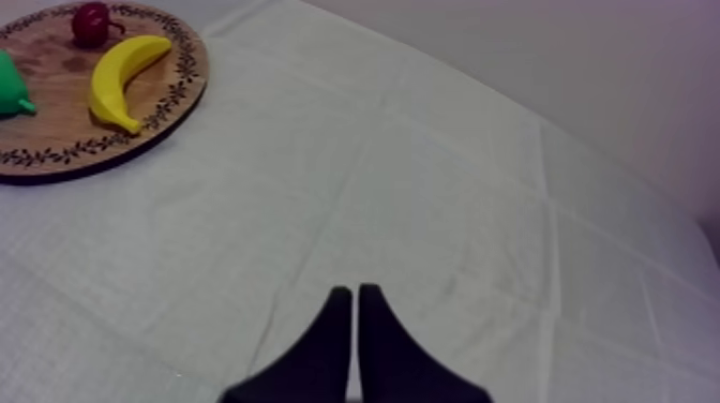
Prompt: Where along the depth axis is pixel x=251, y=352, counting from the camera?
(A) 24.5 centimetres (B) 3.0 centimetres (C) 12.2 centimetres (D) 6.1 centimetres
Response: (A) 24.5 centimetres

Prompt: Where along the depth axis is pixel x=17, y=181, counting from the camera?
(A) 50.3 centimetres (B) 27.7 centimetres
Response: (B) 27.7 centimetres

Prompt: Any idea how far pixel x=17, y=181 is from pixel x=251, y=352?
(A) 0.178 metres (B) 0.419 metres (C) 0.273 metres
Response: (C) 0.273 metres

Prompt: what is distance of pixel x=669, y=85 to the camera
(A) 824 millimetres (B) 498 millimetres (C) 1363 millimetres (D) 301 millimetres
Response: (B) 498 millimetres

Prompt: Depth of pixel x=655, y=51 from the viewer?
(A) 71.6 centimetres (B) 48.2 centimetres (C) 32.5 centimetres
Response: (B) 48.2 centimetres

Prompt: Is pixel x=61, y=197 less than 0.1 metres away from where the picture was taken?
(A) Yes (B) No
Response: (B) No

